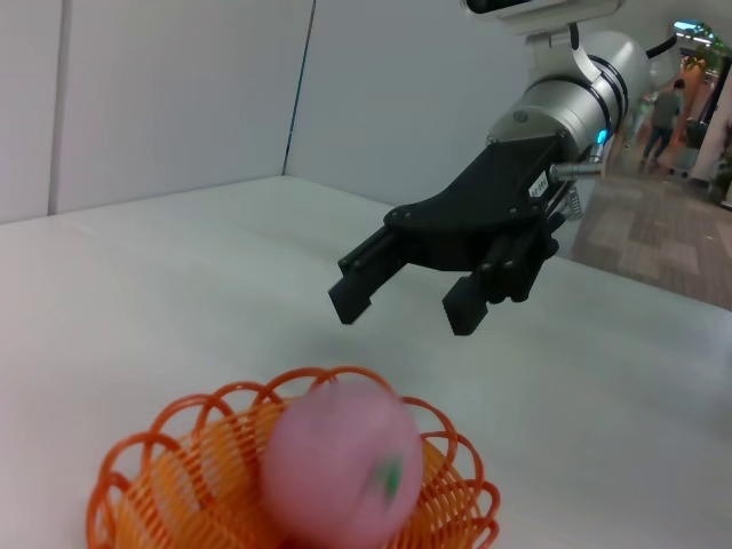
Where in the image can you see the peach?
(341,468)

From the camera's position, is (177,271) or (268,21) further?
(268,21)

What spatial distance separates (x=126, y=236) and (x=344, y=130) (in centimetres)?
37.2

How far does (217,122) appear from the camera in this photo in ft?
2.30

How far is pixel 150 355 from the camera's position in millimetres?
375

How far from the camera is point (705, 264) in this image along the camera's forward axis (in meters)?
2.54

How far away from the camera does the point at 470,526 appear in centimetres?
25.2

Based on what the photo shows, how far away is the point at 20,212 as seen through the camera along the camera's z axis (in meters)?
0.52

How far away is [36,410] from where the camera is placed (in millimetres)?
310

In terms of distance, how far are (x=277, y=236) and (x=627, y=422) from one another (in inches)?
12.90

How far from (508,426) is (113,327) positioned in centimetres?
22.7

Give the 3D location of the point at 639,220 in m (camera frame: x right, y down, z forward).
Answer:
(1.207, -0.247, 3.012)

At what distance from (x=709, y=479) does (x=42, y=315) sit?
1.227ft

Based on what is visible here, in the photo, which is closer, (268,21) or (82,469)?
(82,469)

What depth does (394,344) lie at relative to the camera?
0.45 meters

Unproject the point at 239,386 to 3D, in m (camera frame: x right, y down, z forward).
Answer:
(-0.050, 0.046, 0.293)

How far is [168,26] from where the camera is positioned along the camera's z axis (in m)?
0.59

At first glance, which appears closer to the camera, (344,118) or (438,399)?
(438,399)
